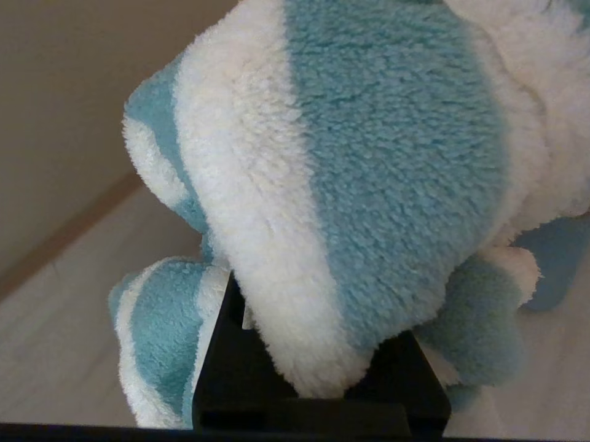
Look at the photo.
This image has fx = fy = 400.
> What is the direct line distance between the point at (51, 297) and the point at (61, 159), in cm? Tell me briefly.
About 6.3 centimetres.
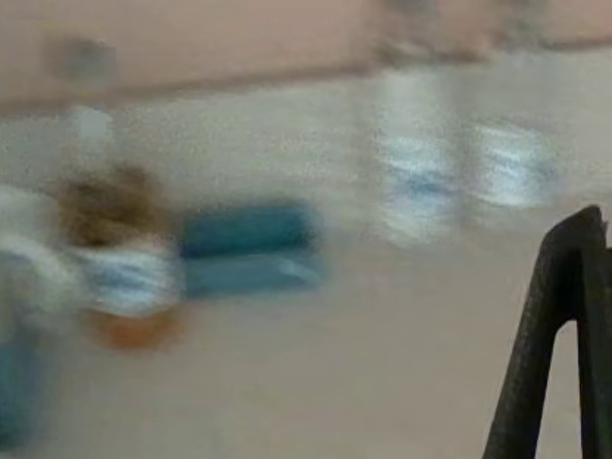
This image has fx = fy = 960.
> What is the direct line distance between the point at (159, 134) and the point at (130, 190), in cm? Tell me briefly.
About 10.8 centimetres.
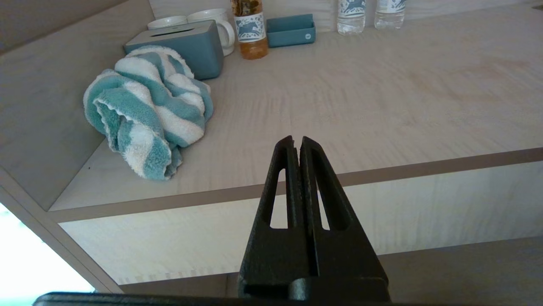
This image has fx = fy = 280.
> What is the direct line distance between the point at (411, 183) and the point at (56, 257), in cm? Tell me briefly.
About 42.8 centimetres.
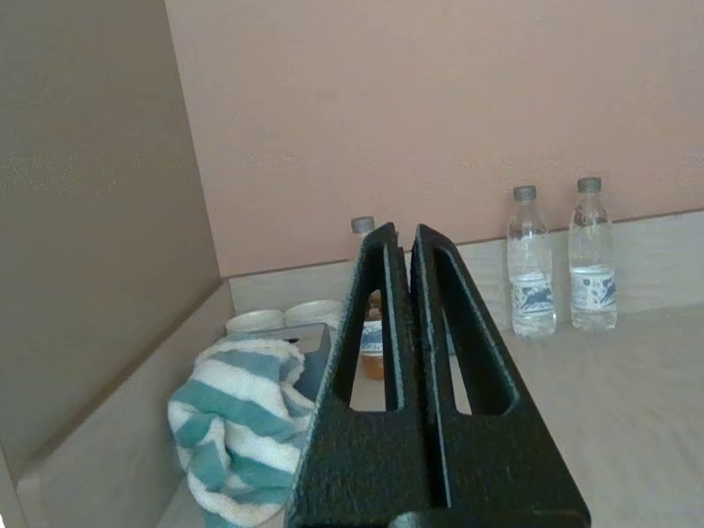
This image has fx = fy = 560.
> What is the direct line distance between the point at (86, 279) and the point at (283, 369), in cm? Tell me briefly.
About 22.6 centimetres.
